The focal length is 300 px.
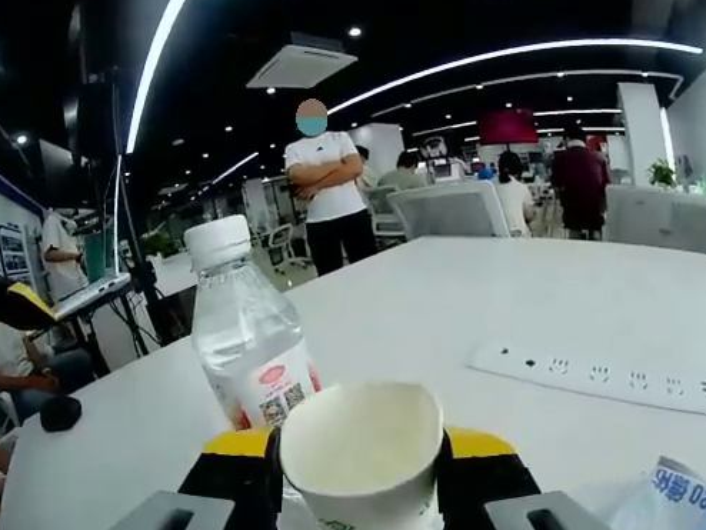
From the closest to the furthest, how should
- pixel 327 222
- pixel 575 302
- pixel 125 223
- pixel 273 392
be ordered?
pixel 273 392, pixel 575 302, pixel 125 223, pixel 327 222

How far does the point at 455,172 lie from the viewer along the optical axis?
3.299m

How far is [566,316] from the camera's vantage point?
0.314 metres

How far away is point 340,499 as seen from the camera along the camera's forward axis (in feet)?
0.225

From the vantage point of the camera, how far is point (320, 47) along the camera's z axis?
260.1cm

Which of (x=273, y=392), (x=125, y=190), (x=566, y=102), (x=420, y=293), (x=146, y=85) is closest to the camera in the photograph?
(x=273, y=392)

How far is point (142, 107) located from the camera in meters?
2.527

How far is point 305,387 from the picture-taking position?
5.72 inches

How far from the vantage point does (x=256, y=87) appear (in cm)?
352.3

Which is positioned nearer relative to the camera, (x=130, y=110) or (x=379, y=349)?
(x=379, y=349)

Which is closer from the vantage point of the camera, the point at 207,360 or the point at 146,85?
the point at 207,360

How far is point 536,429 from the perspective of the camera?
17.1 centimetres

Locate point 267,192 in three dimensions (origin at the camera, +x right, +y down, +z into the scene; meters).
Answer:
(-1.541, -1.354, 5.289)

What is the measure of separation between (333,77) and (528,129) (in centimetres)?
277.8

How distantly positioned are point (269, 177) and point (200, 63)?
2929mm

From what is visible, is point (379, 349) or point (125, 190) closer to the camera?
point (379, 349)

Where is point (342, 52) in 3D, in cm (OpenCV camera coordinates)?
(-11.6, -239.5, 277.3)

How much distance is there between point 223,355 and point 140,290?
27.98 inches

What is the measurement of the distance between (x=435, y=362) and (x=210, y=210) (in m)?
5.684

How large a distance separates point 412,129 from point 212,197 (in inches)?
158.29

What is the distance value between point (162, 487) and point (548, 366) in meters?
0.368

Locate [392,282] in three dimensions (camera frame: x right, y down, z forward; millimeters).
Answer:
(77, 33, 592)

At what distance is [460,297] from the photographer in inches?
17.57
